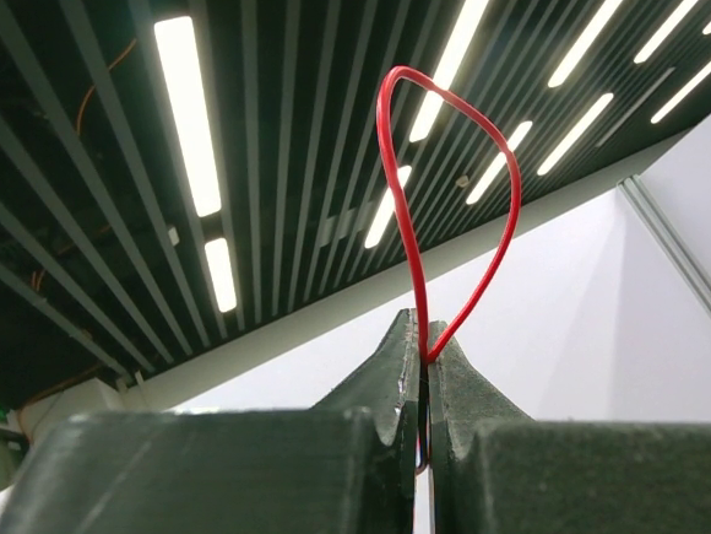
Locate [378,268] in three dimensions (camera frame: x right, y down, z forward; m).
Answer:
(0.195, 0.009, 4.318)

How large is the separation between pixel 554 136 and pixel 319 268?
198.1 centimetres

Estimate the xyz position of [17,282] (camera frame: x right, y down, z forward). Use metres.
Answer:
(-1.320, 0.062, 2.270)

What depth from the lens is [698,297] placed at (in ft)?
2.997

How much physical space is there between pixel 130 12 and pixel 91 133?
0.495 meters

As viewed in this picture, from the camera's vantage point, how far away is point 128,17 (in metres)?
1.473

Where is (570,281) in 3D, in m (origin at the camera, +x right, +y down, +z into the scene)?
(0.382, 0.026, 0.900)

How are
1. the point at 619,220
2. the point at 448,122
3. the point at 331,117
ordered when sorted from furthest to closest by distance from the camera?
the point at 448,122 > the point at 331,117 > the point at 619,220

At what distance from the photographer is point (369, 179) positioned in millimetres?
3016

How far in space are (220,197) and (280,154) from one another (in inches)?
12.56

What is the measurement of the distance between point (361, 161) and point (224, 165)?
78.3cm

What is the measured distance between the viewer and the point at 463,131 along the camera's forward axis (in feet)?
10.113

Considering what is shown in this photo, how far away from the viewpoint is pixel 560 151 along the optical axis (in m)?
4.012

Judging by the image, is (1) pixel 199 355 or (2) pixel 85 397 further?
(1) pixel 199 355

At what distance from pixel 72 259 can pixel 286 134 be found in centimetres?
104.7

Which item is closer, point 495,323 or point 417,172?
point 495,323

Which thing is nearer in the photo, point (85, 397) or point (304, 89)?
point (304, 89)

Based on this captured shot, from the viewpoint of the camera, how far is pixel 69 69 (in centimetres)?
157.8

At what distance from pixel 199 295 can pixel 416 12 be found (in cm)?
198.9

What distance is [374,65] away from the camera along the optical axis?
215.0 centimetres

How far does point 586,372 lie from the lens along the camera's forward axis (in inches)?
33.12

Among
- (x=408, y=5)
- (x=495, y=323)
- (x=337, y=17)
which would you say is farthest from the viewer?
(x=408, y=5)

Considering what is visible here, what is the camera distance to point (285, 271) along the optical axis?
3492 mm
